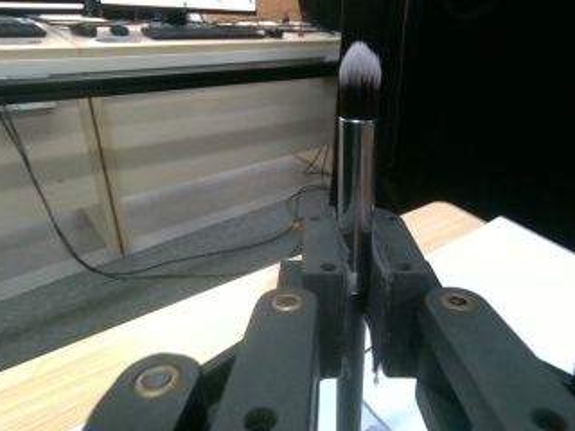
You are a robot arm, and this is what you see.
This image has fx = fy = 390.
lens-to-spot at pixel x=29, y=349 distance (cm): 116.5
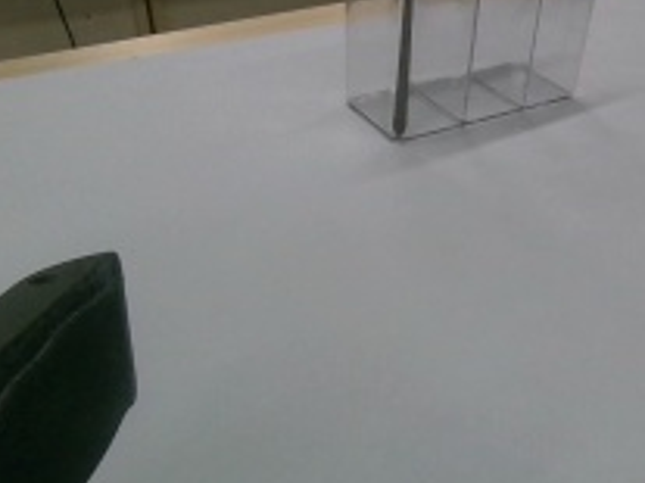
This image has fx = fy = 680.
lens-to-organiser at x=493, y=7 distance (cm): 32.5
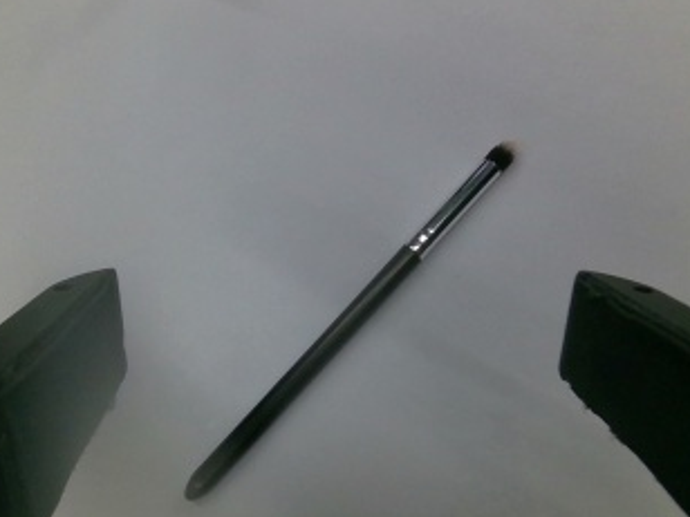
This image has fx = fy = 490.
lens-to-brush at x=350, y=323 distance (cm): 15.6
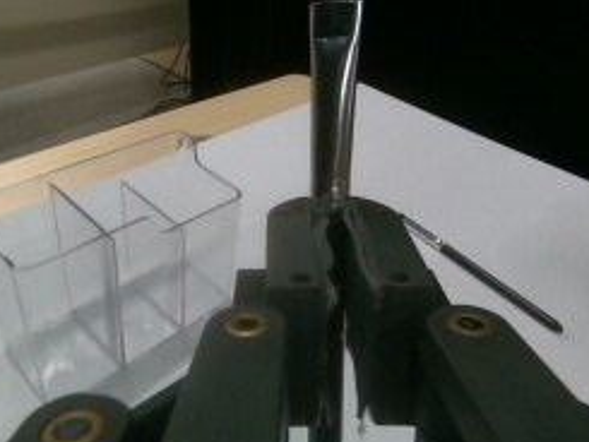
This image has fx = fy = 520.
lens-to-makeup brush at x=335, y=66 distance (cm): 10.1
